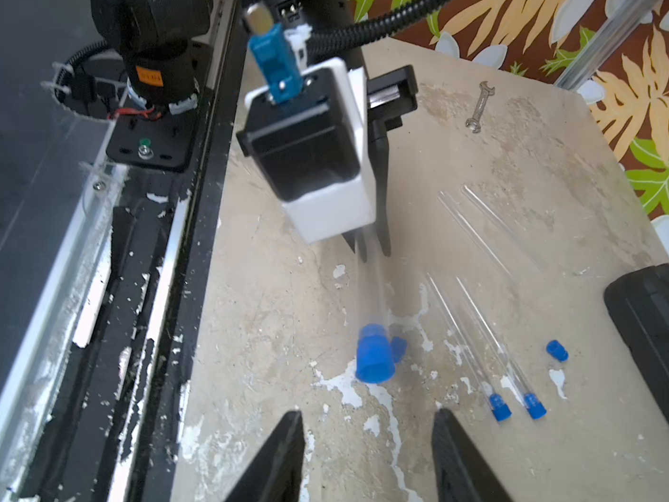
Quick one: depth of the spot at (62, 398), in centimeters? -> 25.5 centimetres
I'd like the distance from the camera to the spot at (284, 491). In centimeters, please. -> 7.7 centimetres
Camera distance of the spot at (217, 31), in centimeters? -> 47.5 centimetres
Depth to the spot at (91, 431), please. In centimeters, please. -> 25.1 centimetres
